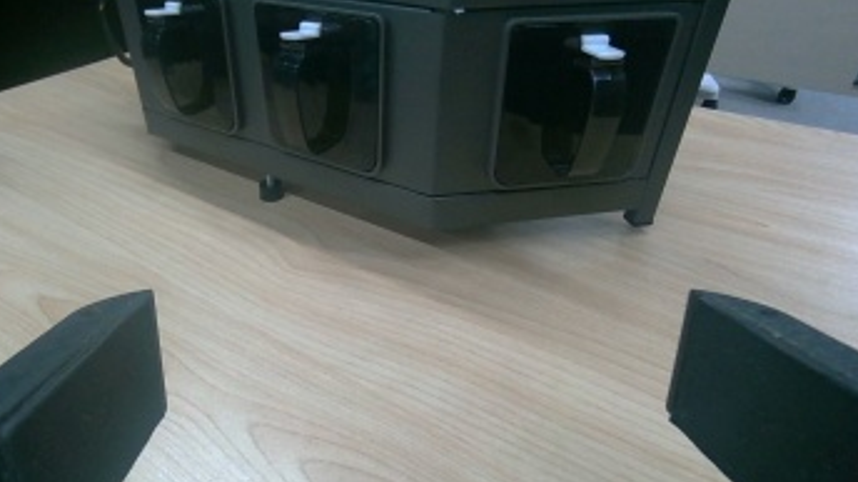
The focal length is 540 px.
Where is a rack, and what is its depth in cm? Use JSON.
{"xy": [427, 86], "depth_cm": 25.1}
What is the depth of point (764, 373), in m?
0.076
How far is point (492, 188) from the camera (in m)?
0.283
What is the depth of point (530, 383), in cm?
23.1
